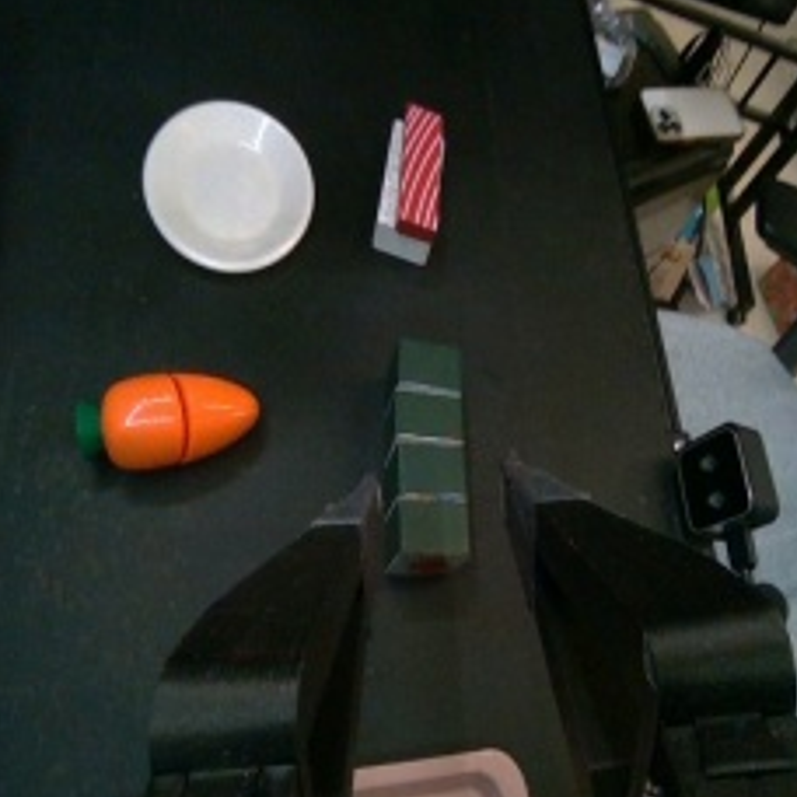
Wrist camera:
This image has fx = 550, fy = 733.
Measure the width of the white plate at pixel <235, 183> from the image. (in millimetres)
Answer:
103 mm
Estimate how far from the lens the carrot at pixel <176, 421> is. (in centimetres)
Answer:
27.3 cm
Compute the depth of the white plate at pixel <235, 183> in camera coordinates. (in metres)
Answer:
0.364 m
